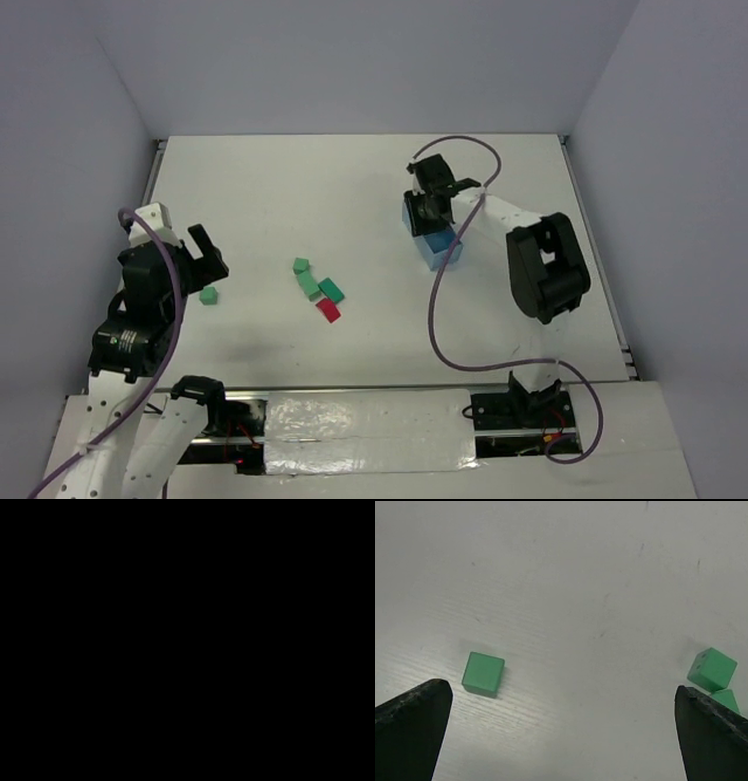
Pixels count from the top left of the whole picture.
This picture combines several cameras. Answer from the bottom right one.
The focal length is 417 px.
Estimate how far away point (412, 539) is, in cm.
38.8
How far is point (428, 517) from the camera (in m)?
0.40
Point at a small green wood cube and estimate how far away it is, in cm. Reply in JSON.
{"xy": [483, 671], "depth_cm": 34.3}
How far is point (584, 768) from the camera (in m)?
0.37
